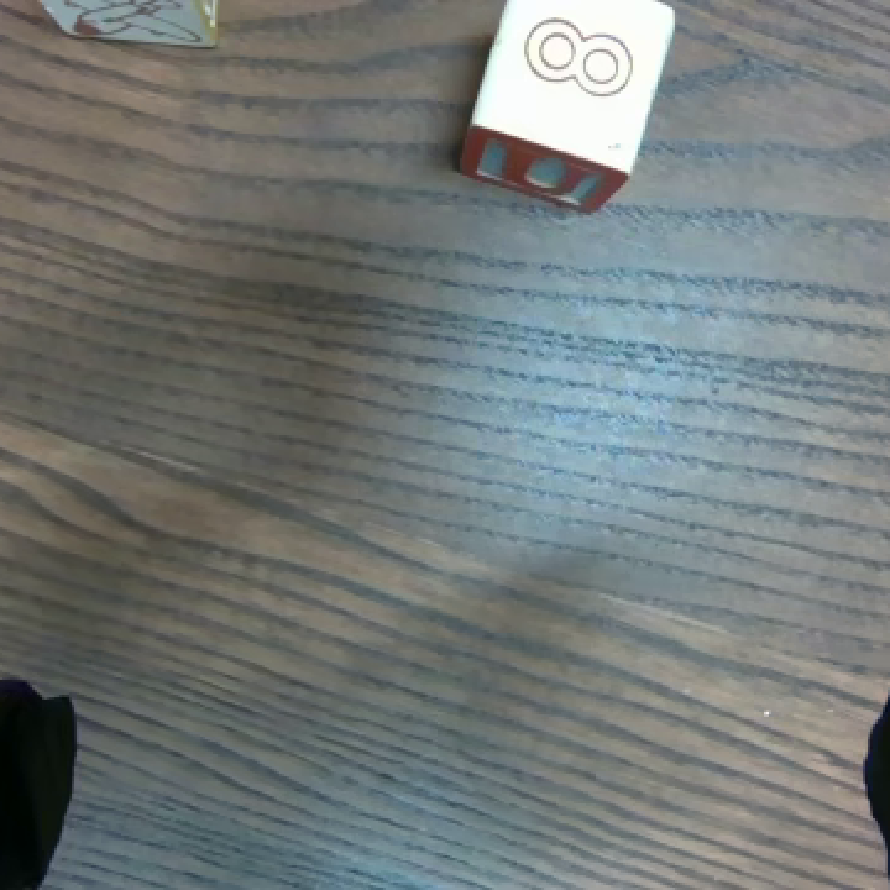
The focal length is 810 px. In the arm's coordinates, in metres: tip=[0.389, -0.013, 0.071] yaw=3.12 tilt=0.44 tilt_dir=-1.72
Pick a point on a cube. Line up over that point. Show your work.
Cube: pixel (577, 58)
Going straight down, the gripper lands at: (413, 599)
Gap right in the image ≈ 0.027 m
Gap up in the image ≈ 0.102 m
Image right, in the arm's axes = (cos(yaw), sin(yaw)) = (cos(3.12), sin(3.12)) = (-1.000, 0.022)
Image up, in the arm's axes = (-sin(yaw), cos(yaw)) = (-0.022, -1.000)
Move = gap right · image right + gap up · image up = 0.027 · (-1.000, 0.022) + 0.102 · (-0.022, -1.000) = (-0.029, -0.101) m
Goal = tip + move = (0.389, -0.013) + (-0.029, -0.101) = (0.360, -0.114) m
Length of the move = √((-0.029)² + (-0.101)²) = 0.105 m
Lined up already (within 0.02 m)? 0.105 ≥ 0.02, so no
